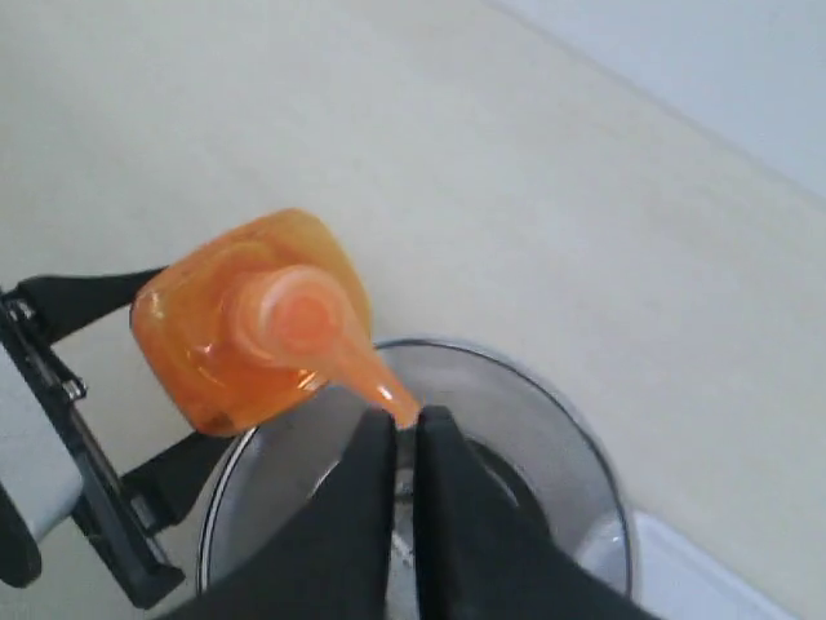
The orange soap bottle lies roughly 0.14 metres from the fingertips.
